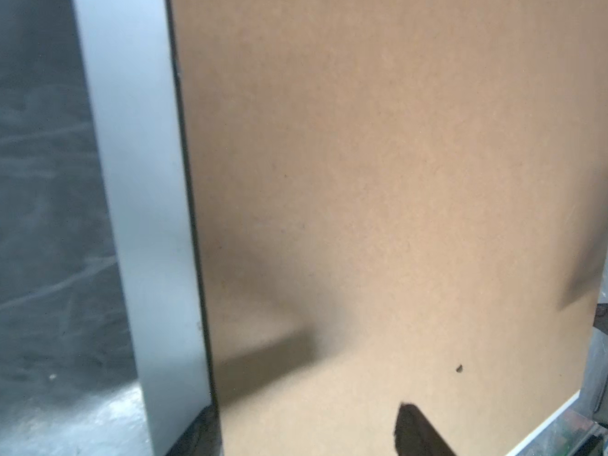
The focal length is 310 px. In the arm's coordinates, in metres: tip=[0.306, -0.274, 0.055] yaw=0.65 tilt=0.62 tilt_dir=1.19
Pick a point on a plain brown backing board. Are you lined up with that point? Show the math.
Plain brown backing board: pixel (408, 112)
Spot straight below the gripper: (269, 374)
Offset right in the picture ≈ 0.049 m
Offset up in the picture ≈ 0.094 m
Picture right, in the arm's axes = (cos(yaw), sin(yaw)) = (cos(0.65), sin(0.65)) = (0.796, 0.605)
Picture up, in the arm's axes = (-sin(yaw), cos(yaw)) = (-0.605, 0.796)
Move = offset right × picture right + offset up × picture up = 0.049 × (0.796, 0.605) + 0.094 × (-0.605, 0.796) = (-0.018, 0.104) m
New position = tip + move = (0.306, -0.274) + (-0.018, 0.104) = (0.288, -0.170) m
Distance to move = √((-0.018)² + 0.104²) = 0.106 m
Lined up (within 0.02 m)? 0.106 ≥ 0.02, so no
